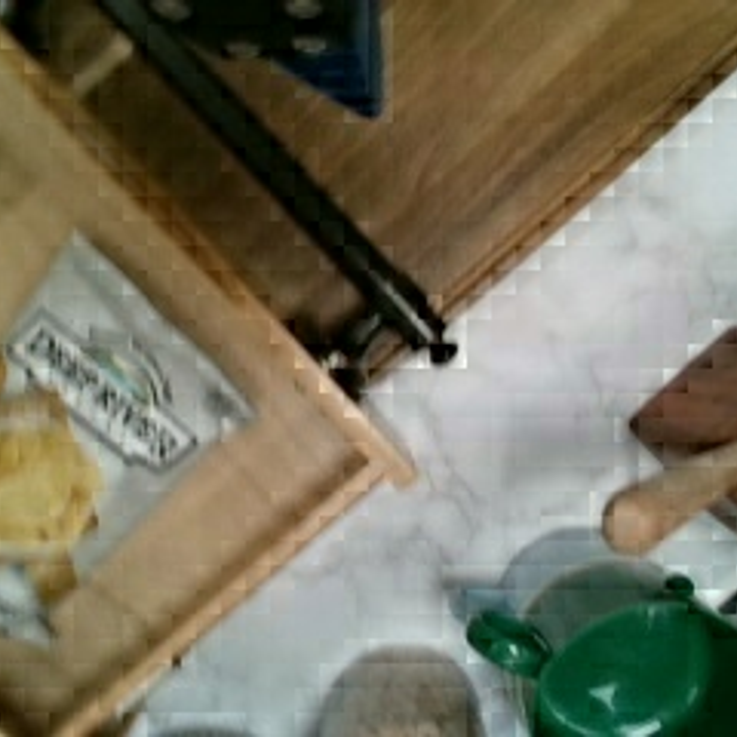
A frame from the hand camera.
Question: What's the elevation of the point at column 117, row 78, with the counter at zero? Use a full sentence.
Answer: Relative to the counter, the height of the point at column 117, row 78 is 1.7 cm.

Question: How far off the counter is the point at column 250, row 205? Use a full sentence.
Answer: The point at column 250, row 205 is 1.6 cm above the counter.

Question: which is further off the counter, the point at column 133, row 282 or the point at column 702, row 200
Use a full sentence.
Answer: The one that's higher is the point at column 133, row 282.

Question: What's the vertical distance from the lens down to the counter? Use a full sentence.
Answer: The lens's height over the counter is 53.9 cm.

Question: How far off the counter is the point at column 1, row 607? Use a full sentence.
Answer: Relative to the counter, the height of the point at column 1, row 607 is 7.6 cm.

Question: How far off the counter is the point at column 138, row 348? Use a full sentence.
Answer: Relative to the counter, the height of the point at column 138, row 348 is 5.6 cm.

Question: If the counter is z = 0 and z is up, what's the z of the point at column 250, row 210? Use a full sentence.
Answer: Measured up from the counter, the point at column 250, row 210 is at 1.6 cm.

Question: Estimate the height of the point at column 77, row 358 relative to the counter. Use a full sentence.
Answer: Measured up from the counter, the point at column 77, row 358 is at 6.0 cm.

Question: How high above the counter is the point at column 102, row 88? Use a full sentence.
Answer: Relative to the counter, the height of the point at column 102, row 88 is 1.8 cm.

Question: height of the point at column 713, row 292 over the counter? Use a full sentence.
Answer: The point at column 713, row 292 is 0.0 cm above the counter.

